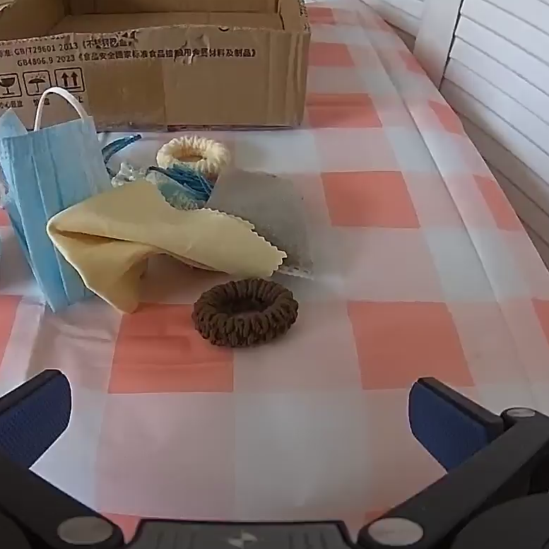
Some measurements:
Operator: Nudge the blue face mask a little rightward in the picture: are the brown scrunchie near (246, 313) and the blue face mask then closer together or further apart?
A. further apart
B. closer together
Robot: B
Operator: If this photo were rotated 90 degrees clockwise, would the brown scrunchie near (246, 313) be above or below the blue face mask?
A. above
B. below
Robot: B
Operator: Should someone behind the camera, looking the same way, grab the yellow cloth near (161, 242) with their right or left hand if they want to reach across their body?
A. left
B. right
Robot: B
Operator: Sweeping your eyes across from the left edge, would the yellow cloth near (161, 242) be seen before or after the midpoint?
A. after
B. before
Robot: B
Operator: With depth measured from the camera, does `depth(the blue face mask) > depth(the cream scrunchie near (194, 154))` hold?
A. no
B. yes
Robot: A
